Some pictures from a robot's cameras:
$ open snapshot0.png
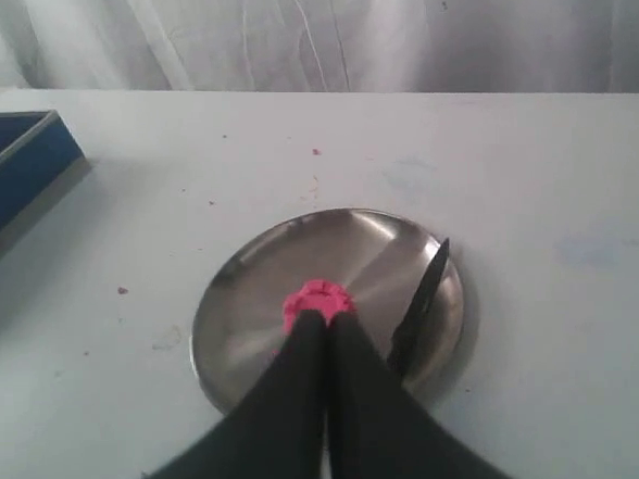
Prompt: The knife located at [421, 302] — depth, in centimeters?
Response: Estimated at 51.3cm.

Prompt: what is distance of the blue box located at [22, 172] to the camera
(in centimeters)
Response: 83.6cm, roughly.

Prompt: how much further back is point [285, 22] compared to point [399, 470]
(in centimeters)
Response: Approximately 80.9cm.

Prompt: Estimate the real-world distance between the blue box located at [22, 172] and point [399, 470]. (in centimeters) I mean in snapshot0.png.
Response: About 91.5cm, straight-line.

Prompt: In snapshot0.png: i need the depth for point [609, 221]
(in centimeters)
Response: Close to 52.1cm.

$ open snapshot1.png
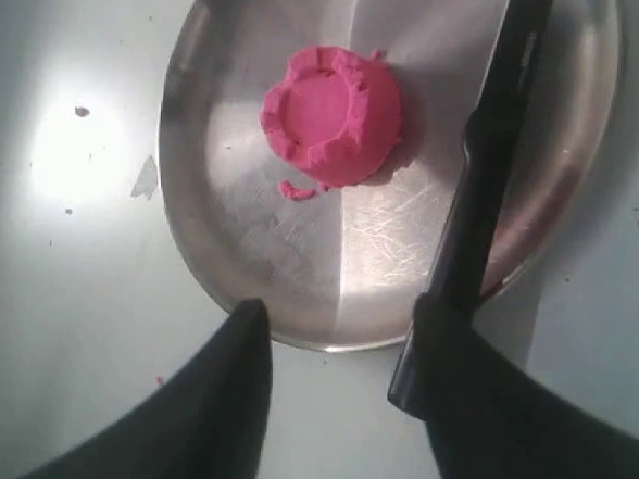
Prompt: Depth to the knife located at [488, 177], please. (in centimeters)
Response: The depth is 21.0cm.

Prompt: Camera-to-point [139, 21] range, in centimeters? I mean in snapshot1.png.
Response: 42.1cm.

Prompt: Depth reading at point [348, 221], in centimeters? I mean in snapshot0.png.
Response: Approximately 61.3cm.

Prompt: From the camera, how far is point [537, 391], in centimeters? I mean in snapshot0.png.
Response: Estimated at 42.6cm.

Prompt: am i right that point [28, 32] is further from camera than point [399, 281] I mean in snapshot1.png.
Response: Yes.

